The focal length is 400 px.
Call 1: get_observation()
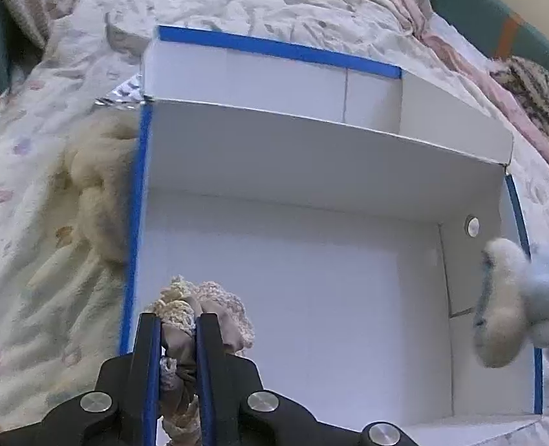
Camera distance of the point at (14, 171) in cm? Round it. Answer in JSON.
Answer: {"answer_cm": 34}
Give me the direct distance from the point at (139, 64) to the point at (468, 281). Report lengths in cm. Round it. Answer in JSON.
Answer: {"answer_cm": 54}
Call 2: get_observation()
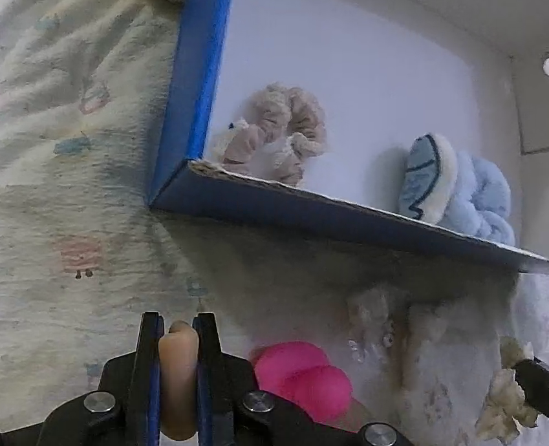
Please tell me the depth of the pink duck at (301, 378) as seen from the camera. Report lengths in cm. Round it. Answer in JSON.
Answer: {"answer_cm": 18}
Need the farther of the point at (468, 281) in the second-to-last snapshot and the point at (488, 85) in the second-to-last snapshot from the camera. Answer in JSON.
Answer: {"answer": "point at (488, 85) in the second-to-last snapshot"}
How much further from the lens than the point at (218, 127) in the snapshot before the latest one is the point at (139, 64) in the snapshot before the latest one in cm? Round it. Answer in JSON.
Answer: {"answer_cm": 28}
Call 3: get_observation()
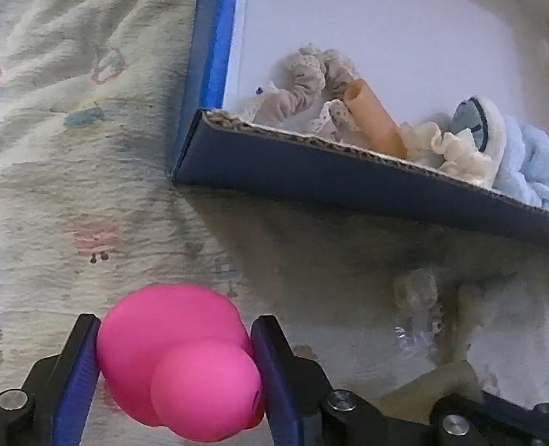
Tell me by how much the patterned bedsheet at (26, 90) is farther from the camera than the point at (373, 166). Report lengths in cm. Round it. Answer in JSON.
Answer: {"answer_cm": 8}
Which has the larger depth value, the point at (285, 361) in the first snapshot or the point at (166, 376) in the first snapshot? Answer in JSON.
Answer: {"answer": "point at (285, 361) in the first snapshot"}
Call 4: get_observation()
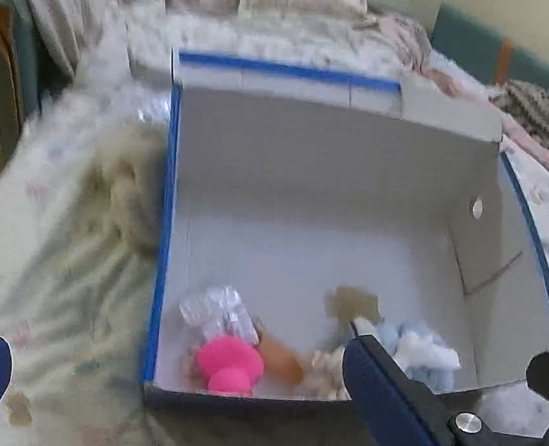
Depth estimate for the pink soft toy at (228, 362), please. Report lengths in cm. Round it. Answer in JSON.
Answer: {"answer_cm": 27}
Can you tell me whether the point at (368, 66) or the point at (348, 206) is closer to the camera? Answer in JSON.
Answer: {"answer": "point at (348, 206)"}
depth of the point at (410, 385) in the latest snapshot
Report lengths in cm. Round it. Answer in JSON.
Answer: {"answer_cm": 9}
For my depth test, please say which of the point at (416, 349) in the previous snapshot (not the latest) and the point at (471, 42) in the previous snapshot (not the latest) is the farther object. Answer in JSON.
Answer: {"answer": "point at (471, 42) in the previous snapshot (not the latest)"}
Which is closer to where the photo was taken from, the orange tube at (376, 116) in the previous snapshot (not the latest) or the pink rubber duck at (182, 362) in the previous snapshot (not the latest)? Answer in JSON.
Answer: {"answer": "pink rubber duck"}
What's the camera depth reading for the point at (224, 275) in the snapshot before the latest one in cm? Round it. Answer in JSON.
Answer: {"answer_cm": 18}
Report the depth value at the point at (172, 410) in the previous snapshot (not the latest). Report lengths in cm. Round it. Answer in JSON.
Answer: {"answer_cm": 8}
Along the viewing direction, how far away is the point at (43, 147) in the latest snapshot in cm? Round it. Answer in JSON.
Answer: {"answer_cm": 41}
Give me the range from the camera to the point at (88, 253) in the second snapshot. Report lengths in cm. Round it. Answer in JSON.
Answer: {"answer_cm": 18}
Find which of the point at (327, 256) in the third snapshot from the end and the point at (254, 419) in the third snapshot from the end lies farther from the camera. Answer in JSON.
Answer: {"answer": "point at (327, 256) in the third snapshot from the end"}
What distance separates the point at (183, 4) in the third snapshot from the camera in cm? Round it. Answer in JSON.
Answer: {"answer_cm": 21}
